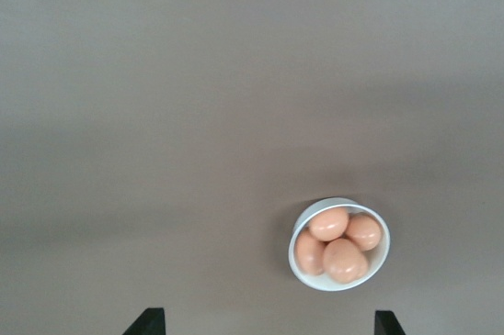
On which side, left or right, of the fingers is the bowl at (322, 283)?

right

Say whether the arm needs to shift left or right to align with the brown egg at (344, 261).

right

Forward distance along the gripper's axis, fingertips to the brown egg at (344, 261), in millimeters? No need to be exact.

231

